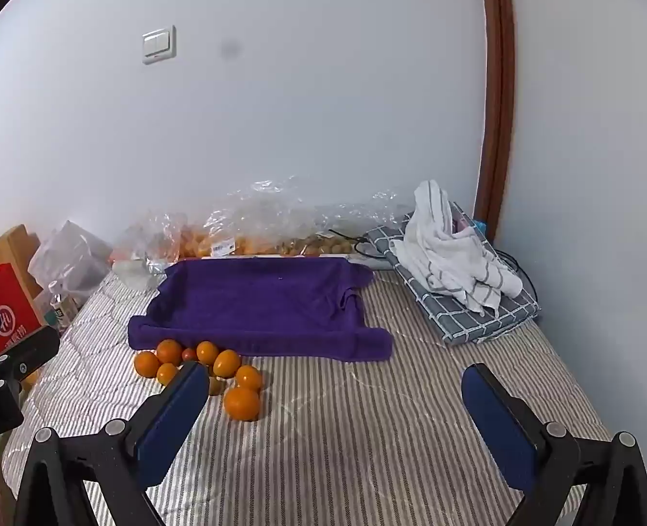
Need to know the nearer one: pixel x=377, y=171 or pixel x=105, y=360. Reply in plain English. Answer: The nearer one is pixel x=105, y=360.
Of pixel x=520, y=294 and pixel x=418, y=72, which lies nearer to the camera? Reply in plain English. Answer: It looks like pixel x=520, y=294 is nearer.
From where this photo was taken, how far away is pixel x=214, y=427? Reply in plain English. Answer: Approximately 29.5 cm.
